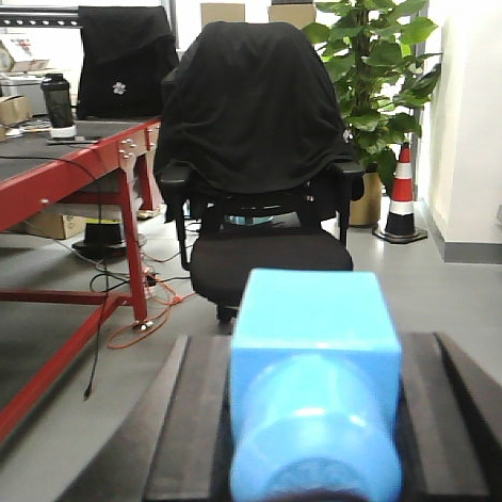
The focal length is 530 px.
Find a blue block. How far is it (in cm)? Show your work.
Position in the image: (314, 363)
Opposite edges: (228, 385), (401, 385)
Size in the image = 401 - 228 = 173 px
True size ≈ 2.9 cm
Depth = focal length * true size / size in the image = 530 * 2.9 / 173 = 8.9 cm
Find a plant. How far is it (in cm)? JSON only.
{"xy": [372, 53], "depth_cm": 263.3}
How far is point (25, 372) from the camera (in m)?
1.847
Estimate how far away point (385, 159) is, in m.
2.788
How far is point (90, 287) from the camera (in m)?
2.439
